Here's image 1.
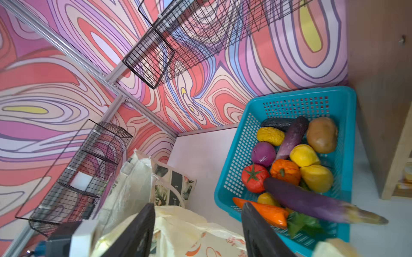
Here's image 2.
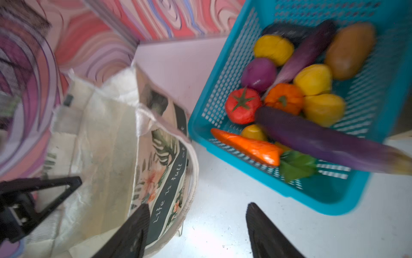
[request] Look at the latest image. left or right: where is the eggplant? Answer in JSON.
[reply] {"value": "right"}
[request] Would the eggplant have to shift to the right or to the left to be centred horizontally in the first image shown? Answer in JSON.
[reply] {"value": "left"}
